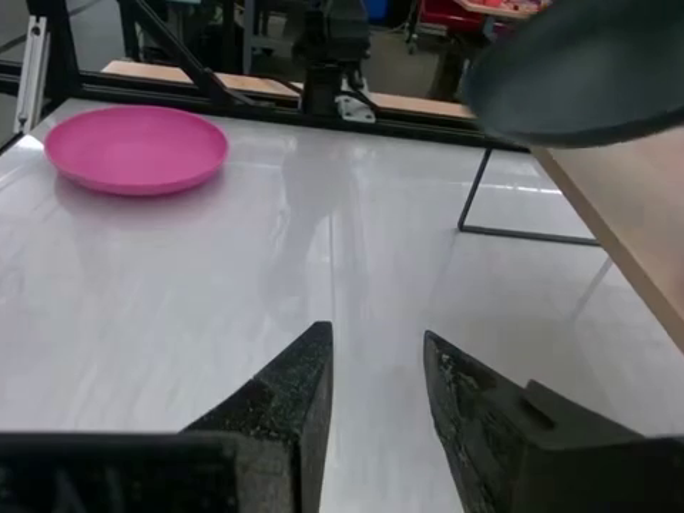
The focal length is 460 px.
1. Lateral shift needed to align the end effector with the wooden board seen at (x=656, y=190)?
Right: 22.3 centimeters
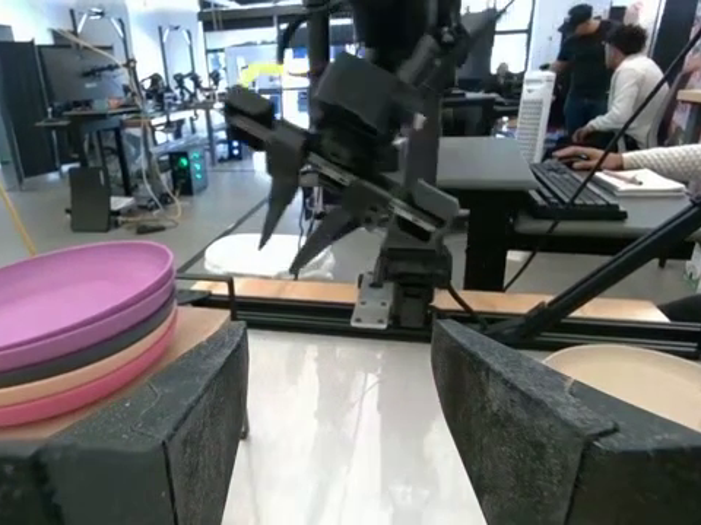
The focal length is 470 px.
2. Lateral shift needed to align the end effector with the black plate seen at (x=79, y=359)?
Left: 14.5 centimeters
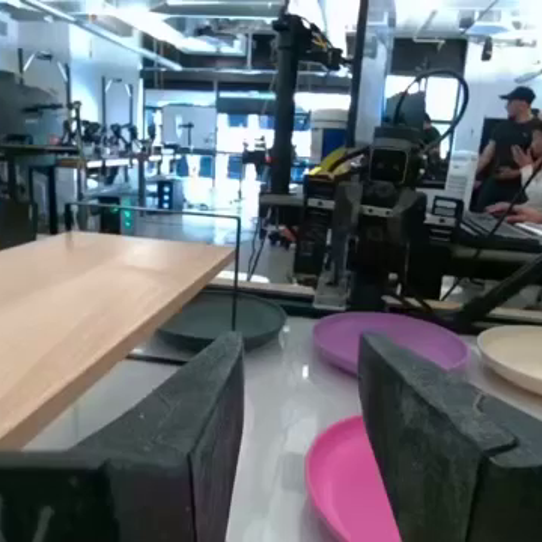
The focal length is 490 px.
3. Lateral shift needed to align the end effector with the wooden board seen at (x=11, y=324)?
Left: 16.3 centimeters
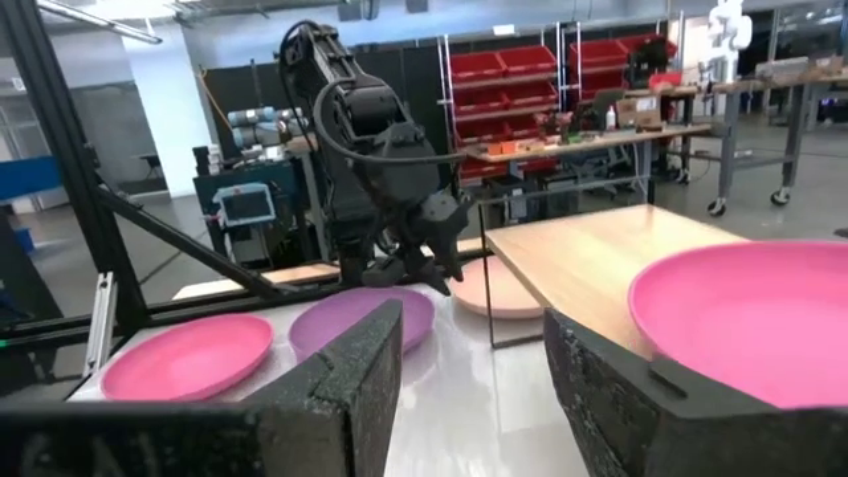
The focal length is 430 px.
4. Lateral shift needed to align the end effector with the wooden board seen at (x=575, y=257)?
Right: 11.7 centimeters
